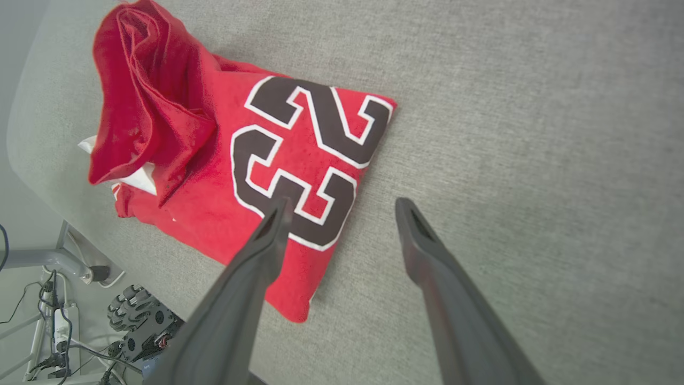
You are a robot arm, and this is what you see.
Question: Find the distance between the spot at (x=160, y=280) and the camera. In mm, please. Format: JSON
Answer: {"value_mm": 234}

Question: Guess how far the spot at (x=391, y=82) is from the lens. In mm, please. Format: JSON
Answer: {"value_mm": 162}

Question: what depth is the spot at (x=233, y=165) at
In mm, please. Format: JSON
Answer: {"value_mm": 150}

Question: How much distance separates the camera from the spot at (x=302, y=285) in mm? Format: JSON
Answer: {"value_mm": 147}

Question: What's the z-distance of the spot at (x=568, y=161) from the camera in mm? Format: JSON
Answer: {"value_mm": 127}

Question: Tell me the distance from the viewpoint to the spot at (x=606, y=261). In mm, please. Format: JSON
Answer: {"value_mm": 119}

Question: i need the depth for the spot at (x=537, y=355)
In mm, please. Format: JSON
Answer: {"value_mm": 126}

